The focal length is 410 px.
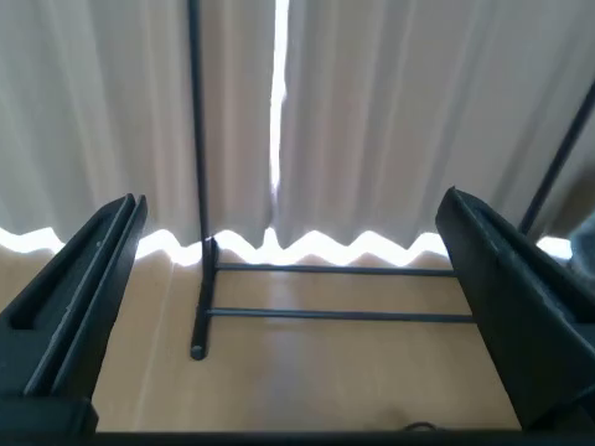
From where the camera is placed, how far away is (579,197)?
4.032 ft

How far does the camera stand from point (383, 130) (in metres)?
1.05

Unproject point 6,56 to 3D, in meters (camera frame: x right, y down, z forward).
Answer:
(-0.660, -0.380, 0.862)

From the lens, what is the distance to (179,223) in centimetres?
116.5

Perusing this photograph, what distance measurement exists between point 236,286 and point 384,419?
48.8cm

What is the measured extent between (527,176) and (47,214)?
53.92 inches

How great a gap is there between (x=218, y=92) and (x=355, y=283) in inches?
24.50

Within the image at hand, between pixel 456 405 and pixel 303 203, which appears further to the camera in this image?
pixel 303 203

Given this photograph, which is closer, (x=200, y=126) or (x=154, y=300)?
(x=200, y=126)

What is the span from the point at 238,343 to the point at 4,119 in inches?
31.84

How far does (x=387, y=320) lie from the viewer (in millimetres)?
1062

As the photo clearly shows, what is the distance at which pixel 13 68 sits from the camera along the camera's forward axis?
2.885ft

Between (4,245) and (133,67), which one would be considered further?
(4,245)

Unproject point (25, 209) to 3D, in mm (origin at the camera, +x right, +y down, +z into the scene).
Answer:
(-814, -40, 1142)

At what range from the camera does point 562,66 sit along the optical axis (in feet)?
3.21

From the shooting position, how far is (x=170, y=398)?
0.85m

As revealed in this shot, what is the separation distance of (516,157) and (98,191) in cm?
115.3

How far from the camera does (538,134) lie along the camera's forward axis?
1084 mm

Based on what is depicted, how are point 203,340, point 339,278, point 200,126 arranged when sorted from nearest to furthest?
point 200,126 < point 203,340 < point 339,278

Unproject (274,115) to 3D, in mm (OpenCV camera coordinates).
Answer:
(-60, -258, 978)

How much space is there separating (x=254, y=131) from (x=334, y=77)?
227 millimetres

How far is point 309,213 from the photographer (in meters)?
1.21

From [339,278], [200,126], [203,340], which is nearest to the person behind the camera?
[200,126]
